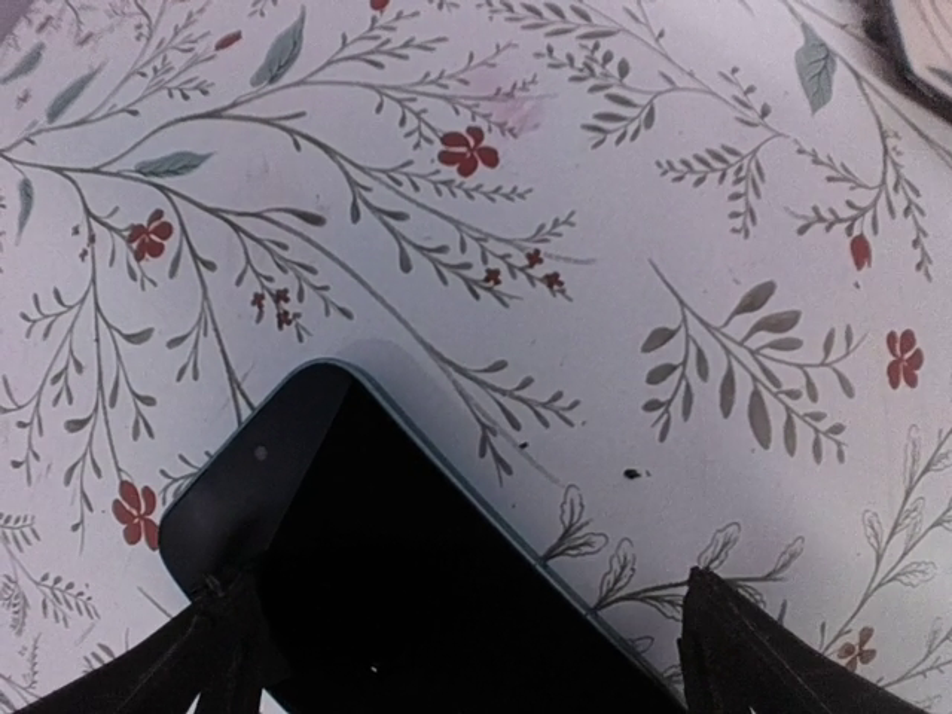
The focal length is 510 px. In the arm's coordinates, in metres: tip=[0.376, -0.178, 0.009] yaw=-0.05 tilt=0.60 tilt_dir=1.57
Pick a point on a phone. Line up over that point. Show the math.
Phone: pixel (405, 595)
Where the gripper would land: (473, 601)
Offset right in the image ≈ -0.014 m
Offset up in the image ≈ 0.000 m
Image right, in the arm's axes = (cos(yaw), sin(yaw)) = (cos(-0.05), sin(-0.05)) = (0.999, -0.050)
Image up, in the arm's axes = (-sin(yaw), cos(yaw)) = (0.050, 0.999)
Move = offset right * image right + offset up * image up = -0.014 * (0.999, -0.050) + 0.000 * (0.050, 0.999) = (-0.014, 0.001) m
New position = tip + move = (0.376, -0.178) + (-0.014, 0.001) = (0.362, -0.177) m
Distance to move = sqrt((-0.014)^2 + 0.001^2) = 0.014 m
Lined up before moving (within 0.02 m)? 0.014 < 0.02, so yes
